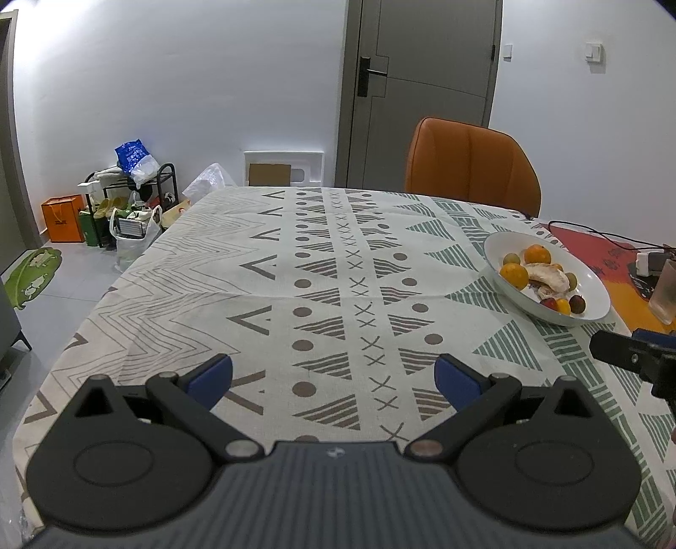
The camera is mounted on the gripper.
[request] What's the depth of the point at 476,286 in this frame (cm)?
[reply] 36.8 centimetres
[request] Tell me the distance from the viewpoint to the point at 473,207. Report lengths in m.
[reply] 0.609 metres
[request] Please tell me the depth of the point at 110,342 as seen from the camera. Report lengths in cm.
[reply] 24.7 centimetres
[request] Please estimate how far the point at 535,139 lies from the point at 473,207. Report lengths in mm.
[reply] 1003 millimetres
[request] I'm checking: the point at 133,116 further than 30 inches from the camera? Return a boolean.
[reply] true
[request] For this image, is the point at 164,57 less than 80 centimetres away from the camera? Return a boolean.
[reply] false
